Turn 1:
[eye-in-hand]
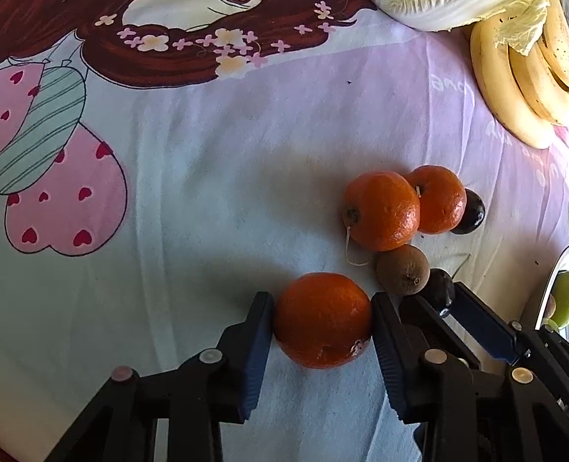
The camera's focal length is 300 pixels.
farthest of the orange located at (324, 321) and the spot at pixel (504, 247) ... the spot at pixel (504, 247)
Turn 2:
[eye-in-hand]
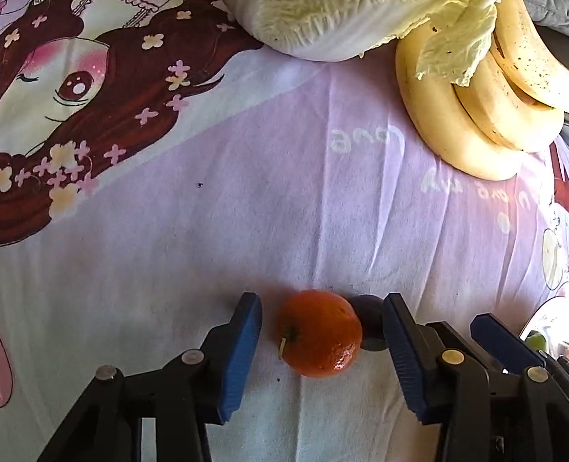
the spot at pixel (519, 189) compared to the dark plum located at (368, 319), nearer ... the dark plum located at (368, 319)
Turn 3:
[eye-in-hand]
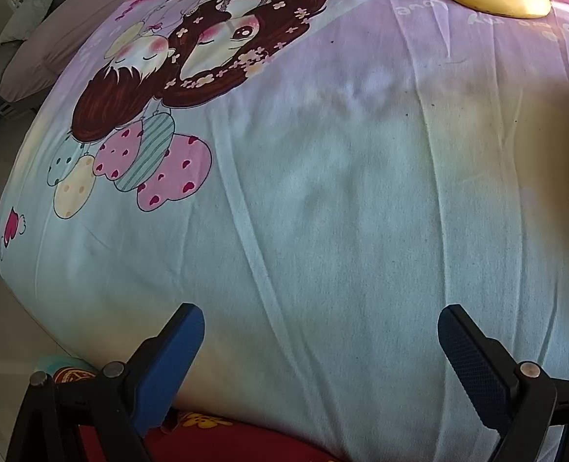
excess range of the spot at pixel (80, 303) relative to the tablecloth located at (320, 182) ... 3 centimeters
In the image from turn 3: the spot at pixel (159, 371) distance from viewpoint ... 8 centimeters
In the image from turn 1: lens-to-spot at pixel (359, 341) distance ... 10 centimeters
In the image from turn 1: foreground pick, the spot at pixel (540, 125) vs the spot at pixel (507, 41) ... the spot at pixel (507, 41)
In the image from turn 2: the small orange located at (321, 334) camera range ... 11 centimeters
